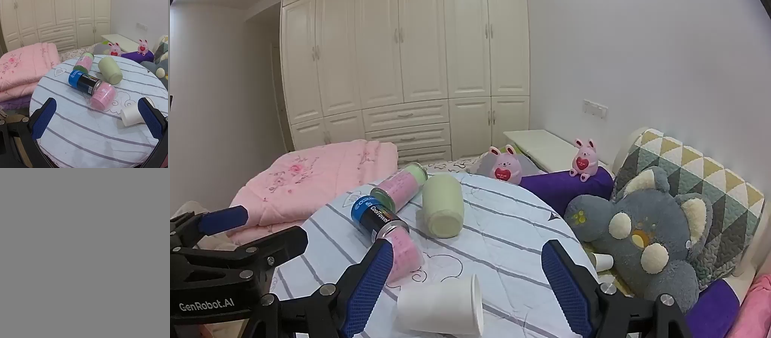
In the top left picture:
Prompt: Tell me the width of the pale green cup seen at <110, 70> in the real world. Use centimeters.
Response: 7.4 cm.

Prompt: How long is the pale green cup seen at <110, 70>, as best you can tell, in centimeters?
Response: 12.1 cm.

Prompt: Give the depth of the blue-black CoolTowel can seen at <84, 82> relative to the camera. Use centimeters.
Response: 32.3 cm.

